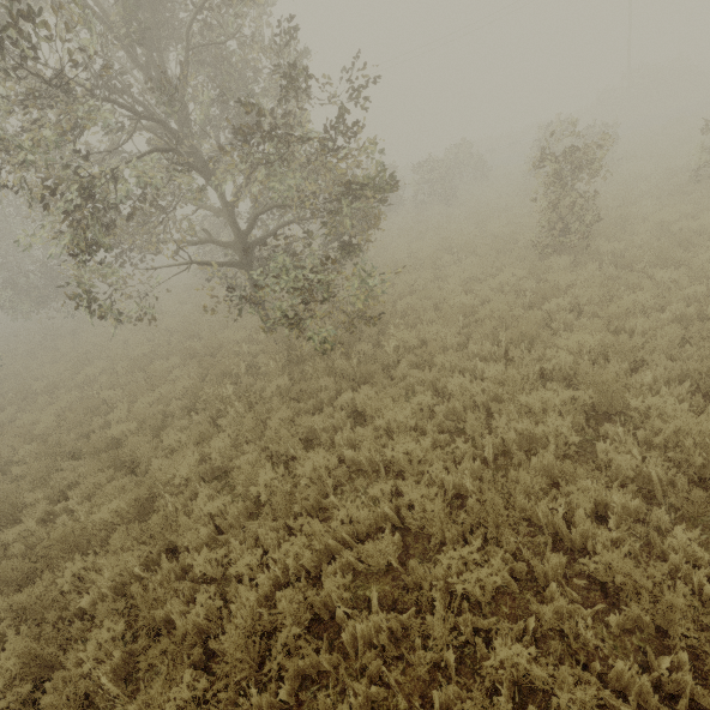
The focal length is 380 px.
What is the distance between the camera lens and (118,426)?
844 cm

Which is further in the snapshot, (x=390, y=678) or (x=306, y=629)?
(x=306, y=629)

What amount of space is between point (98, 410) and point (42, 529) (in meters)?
4.43

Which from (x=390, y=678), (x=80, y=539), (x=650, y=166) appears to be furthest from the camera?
(x=650, y=166)

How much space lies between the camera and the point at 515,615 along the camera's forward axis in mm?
3707

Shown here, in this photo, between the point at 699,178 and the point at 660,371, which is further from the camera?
the point at 699,178

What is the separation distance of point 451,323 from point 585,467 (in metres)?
4.58

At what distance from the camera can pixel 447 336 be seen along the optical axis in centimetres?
830

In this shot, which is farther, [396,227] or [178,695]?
[396,227]

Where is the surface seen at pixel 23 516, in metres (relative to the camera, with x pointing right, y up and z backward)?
(-5.88, -2.85, -6.98)

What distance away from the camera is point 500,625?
3630 mm

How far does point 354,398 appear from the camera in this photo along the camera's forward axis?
7264 mm

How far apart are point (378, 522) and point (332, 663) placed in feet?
5.10

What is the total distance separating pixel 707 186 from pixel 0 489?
18939 mm

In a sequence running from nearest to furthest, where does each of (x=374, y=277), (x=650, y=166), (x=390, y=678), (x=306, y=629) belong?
(x=390, y=678) < (x=306, y=629) < (x=374, y=277) < (x=650, y=166)

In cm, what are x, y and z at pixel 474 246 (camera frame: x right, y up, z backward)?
(390, 355, -1235)

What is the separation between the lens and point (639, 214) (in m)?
11.1

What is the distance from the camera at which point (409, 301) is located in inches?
389

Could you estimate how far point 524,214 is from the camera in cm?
1430

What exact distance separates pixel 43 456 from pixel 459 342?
30.6ft

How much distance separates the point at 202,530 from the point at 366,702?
303 cm

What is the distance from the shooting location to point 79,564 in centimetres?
542
